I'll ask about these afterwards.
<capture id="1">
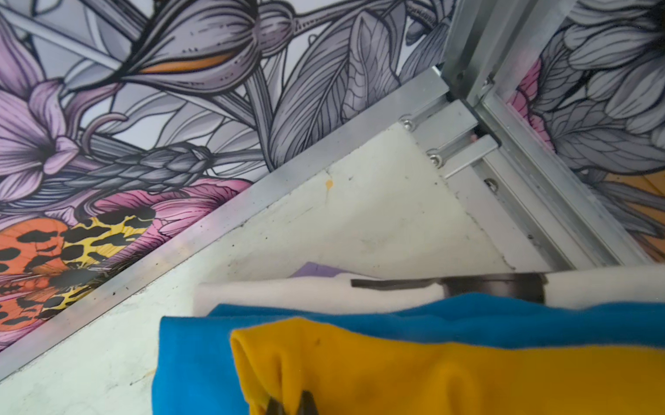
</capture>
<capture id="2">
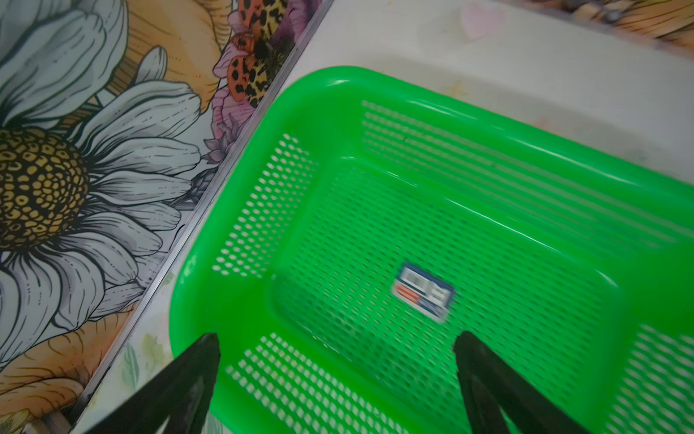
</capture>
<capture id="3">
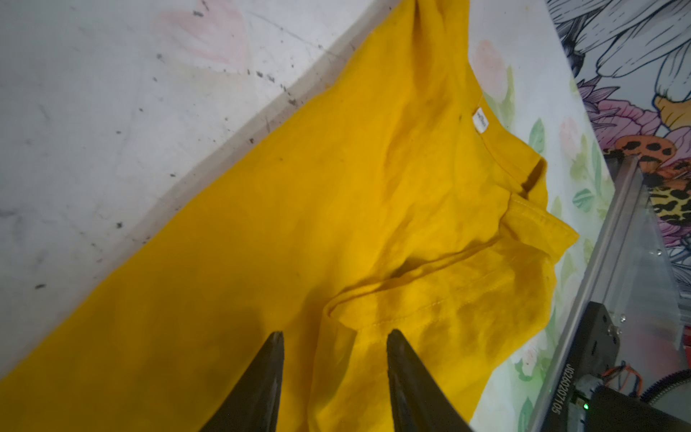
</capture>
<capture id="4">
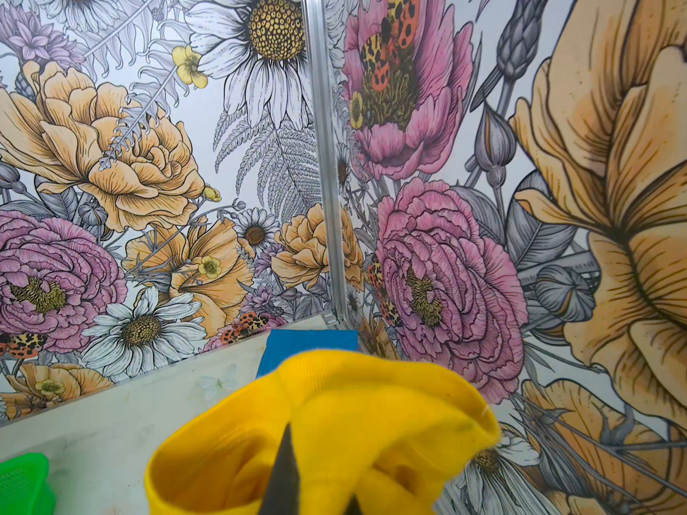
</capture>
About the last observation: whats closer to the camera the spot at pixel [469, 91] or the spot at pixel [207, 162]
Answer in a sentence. The closer one is the spot at pixel [469, 91].
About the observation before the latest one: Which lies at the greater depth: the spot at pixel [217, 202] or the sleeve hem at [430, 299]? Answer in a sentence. The sleeve hem at [430, 299] lies farther out.
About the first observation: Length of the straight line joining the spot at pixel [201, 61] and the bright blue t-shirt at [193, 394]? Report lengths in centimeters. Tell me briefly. roughly 13.6 cm
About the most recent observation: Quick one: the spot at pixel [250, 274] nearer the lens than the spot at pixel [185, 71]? no
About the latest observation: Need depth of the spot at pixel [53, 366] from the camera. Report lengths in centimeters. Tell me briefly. Looks like 66.0 cm.
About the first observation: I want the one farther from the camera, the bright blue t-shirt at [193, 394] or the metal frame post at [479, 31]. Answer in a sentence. The more distant is the metal frame post.
